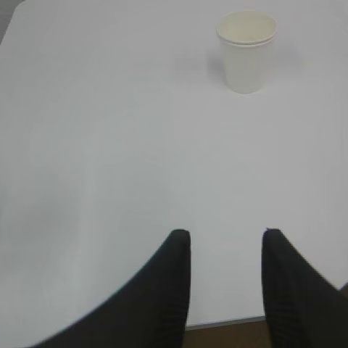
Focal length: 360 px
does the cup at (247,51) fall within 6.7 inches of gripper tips no
